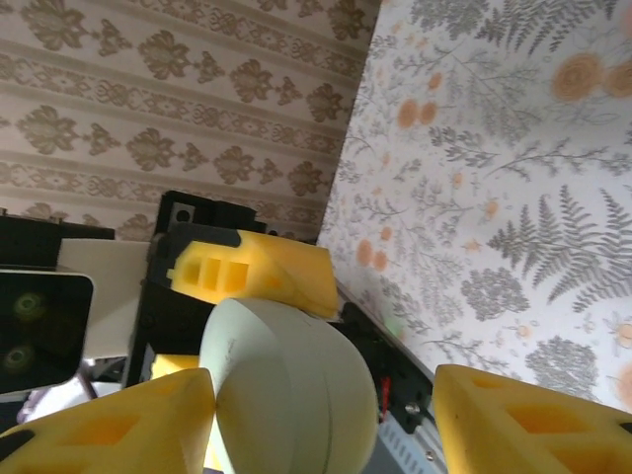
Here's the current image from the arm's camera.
[request] how much to nudge the hand left or right for the case at (296, 395)
Use cm. Return JSON. Positive means left.
[reply] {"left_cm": 0.6}
